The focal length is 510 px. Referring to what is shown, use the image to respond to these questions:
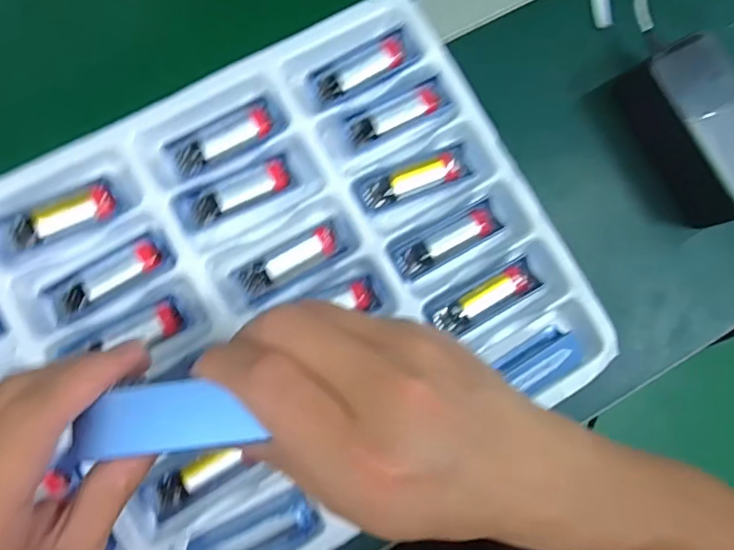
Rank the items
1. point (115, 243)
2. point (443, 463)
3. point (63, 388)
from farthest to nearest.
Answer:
1. point (115, 243)
2. point (63, 388)
3. point (443, 463)

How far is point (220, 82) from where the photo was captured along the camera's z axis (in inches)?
14.12

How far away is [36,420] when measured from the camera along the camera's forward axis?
0.549ft

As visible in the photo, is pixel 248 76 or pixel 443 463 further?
pixel 248 76

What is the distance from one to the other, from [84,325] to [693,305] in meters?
0.431

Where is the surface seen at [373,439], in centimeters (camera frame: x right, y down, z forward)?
(0.2, 4.7, 14.9)

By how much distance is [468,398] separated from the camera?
17.4 cm

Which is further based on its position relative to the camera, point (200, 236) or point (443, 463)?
point (200, 236)

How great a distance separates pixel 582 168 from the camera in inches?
16.93

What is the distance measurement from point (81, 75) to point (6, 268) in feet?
2.186

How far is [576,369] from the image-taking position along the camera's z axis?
0.351m

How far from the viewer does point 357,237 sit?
13.97 inches

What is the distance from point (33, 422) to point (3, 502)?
0.023 m

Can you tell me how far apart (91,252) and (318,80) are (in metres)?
0.194

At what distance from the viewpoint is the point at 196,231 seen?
1.156ft

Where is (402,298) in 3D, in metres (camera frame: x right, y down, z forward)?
(0.025, 0.016, 0.352)

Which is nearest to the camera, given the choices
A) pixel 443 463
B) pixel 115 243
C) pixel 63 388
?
pixel 443 463

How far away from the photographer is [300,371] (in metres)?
0.158

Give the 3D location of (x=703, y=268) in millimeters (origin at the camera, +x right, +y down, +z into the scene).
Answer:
(255, -5, 384)

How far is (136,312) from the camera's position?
1.116 ft

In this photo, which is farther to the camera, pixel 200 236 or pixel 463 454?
pixel 200 236
